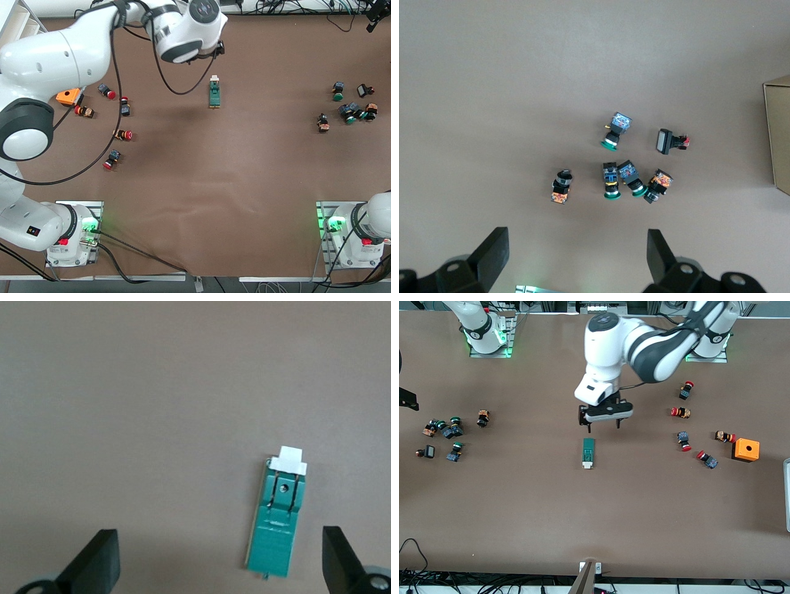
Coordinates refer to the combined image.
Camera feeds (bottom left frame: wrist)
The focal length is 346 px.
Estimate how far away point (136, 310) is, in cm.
44.2
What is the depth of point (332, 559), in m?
0.133
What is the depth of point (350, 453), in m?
0.416
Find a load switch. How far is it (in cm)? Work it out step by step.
Pixel: (279, 521)
Opposite edges: (255, 508), (297, 516)
Apparent size = √((297 - 255)² + (516 - 508)²) = 43 px
Actual size ≈ 4.5 cm
Distance = focal length · actual size / apparent size = 346 · 4.5 / 43 = 36.2 cm
